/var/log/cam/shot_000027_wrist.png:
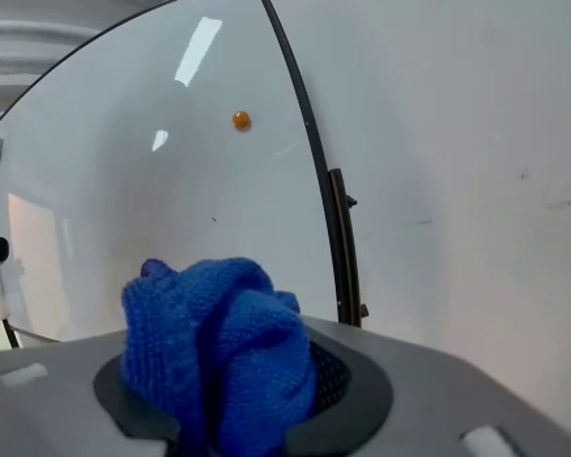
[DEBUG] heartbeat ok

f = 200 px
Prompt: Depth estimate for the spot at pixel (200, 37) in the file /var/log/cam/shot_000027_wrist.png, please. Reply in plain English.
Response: Close to 309 millimetres.

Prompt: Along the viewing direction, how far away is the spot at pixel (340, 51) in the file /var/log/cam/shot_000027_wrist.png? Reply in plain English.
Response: 314 millimetres, roughly.

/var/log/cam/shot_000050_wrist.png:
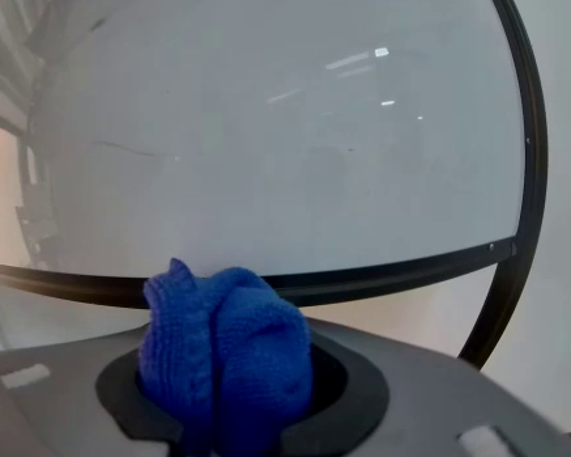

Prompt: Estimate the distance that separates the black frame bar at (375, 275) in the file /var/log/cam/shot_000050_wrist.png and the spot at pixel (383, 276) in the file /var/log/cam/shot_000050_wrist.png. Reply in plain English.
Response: Estimated: 8 millimetres.

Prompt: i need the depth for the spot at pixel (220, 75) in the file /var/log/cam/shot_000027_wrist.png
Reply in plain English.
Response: About 322 millimetres.

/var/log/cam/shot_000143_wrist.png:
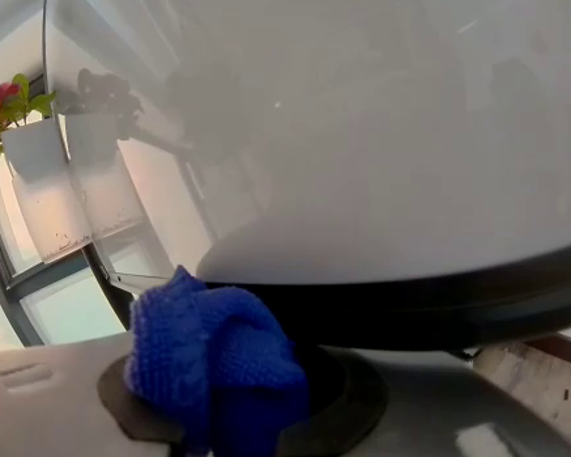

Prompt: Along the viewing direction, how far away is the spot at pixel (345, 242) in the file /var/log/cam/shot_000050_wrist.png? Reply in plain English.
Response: 133 millimetres.

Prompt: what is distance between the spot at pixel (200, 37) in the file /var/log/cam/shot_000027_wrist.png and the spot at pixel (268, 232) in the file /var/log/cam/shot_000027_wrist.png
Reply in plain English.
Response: Approximately 472 millimetres.

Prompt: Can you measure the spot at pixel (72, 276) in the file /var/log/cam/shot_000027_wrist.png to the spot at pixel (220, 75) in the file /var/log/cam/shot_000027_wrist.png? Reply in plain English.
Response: roughly 610 millimetres

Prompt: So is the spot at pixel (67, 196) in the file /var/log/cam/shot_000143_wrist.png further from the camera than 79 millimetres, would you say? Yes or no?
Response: Yes

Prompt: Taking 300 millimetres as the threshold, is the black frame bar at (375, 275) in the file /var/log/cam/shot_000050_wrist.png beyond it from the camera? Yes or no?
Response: No

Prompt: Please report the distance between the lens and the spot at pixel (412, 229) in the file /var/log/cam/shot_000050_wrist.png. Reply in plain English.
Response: 135 millimetres.

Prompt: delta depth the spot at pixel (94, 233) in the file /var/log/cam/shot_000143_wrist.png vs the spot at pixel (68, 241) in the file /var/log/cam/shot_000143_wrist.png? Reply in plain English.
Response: The spot at pixel (94, 233) in the file /var/log/cam/shot_000143_wrist.png sits 27 millimetres further back.

